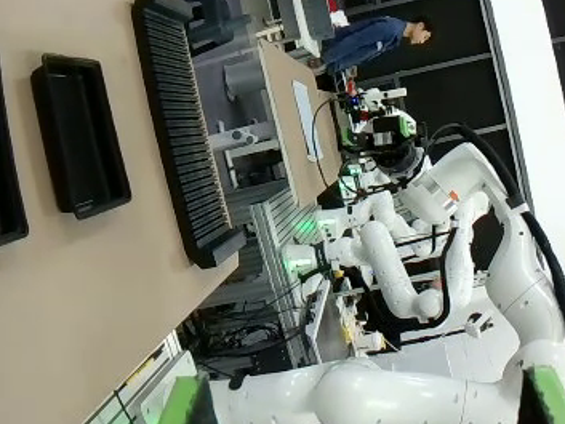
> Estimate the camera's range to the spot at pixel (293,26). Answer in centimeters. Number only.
299.8
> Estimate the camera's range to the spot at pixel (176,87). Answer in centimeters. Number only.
100.5
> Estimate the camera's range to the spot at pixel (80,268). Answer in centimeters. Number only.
65.4
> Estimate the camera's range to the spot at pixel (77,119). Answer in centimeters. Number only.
70.0
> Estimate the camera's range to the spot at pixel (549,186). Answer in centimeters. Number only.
542.3
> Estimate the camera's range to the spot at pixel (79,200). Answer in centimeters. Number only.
67.4
